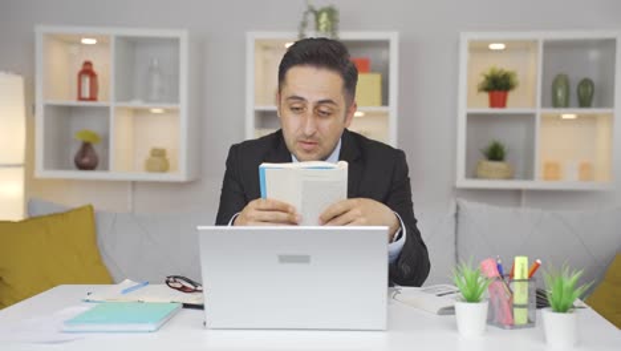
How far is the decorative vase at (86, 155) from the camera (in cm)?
408.2
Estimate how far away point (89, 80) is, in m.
4.07
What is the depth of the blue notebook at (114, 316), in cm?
150.0
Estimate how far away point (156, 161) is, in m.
4.07
